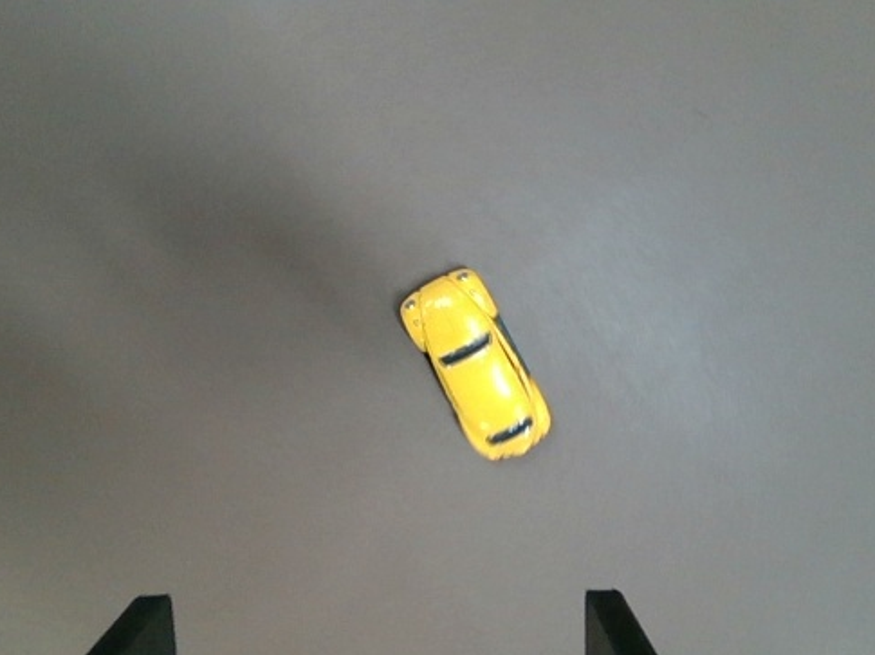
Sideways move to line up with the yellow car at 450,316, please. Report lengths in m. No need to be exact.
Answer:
0.02 m right.
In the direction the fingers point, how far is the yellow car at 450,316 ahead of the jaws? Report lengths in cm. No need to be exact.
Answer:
18 cm.
